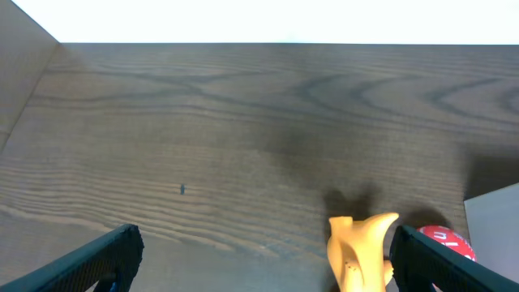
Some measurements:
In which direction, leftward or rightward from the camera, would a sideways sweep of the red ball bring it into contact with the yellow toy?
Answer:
Leftward
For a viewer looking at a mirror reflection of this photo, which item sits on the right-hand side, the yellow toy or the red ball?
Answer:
The yellow toy
